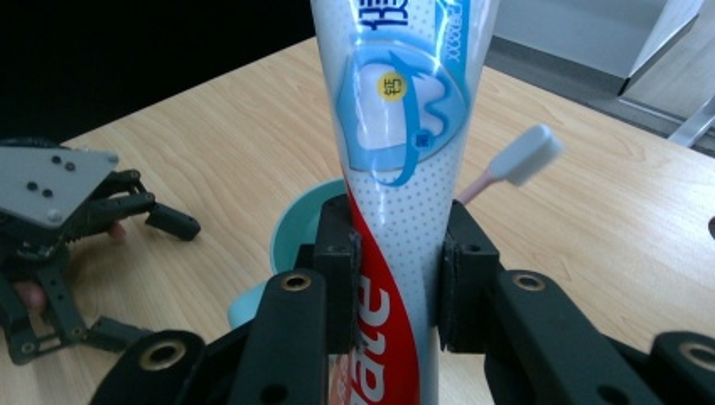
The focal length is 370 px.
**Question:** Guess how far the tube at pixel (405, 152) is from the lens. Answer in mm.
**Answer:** 72 mm

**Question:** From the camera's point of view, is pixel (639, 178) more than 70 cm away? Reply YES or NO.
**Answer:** NO

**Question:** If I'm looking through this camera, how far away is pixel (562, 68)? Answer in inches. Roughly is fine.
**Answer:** 59 in

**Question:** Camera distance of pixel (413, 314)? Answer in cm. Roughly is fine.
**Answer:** 8 cm

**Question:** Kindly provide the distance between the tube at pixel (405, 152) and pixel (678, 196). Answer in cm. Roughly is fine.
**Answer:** 37 cm

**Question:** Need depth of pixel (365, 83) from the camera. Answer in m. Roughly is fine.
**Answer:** 0.07 m

